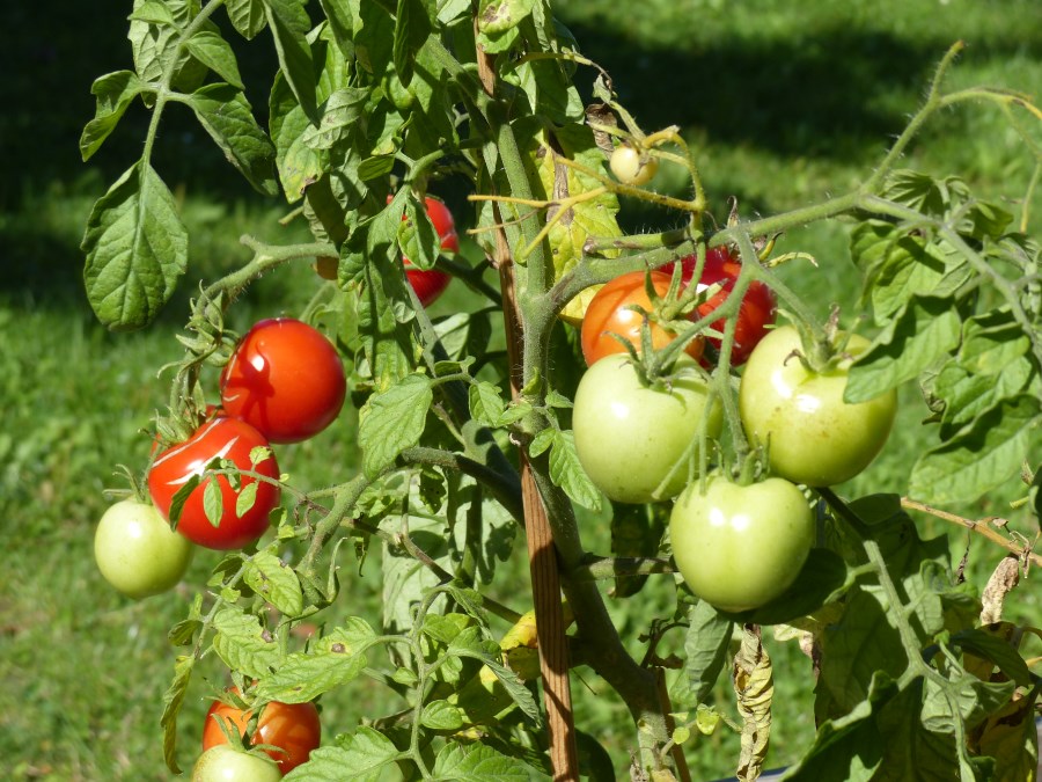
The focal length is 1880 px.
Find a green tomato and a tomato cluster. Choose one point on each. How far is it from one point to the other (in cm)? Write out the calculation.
Green tomato: at (811, 414), depth ≈ 66.7 cm
Tomato cluster: at (683, 411), depth ≈ 69.1 cm
Difference in the image plane ≈ 4.3 cm
Depth difference = 69.1 - 66.7 = 2.4 cm
Distance = √(difference in the image plane² + depth difference²) = √(4.3² + 2.4²) = 4.9 cm
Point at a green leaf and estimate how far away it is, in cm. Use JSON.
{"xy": [133, 250], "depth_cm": 78.8}
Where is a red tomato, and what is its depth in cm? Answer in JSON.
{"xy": [196, 462], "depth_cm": 90.1}
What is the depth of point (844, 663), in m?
0.812
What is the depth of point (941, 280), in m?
0.663
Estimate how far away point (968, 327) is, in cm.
64.1
